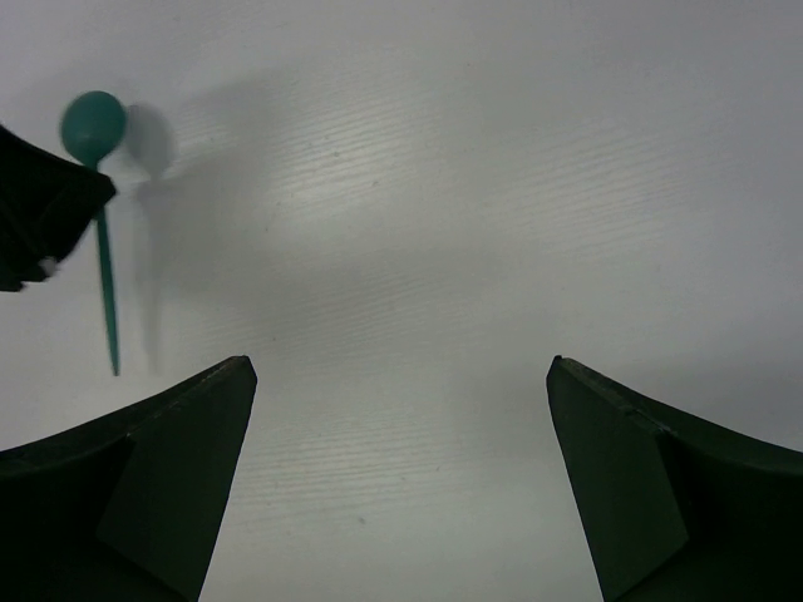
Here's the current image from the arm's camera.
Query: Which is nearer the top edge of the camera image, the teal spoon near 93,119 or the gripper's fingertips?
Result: The teal spoon near 93,119 is nearer the top of the camera image than the gripper's fingertips.
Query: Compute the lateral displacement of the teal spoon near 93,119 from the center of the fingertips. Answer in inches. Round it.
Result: Roughly 7 in left.
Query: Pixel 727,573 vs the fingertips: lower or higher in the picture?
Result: Pixel 727,573 is lower in the picture.
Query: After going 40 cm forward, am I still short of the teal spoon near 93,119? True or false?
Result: false
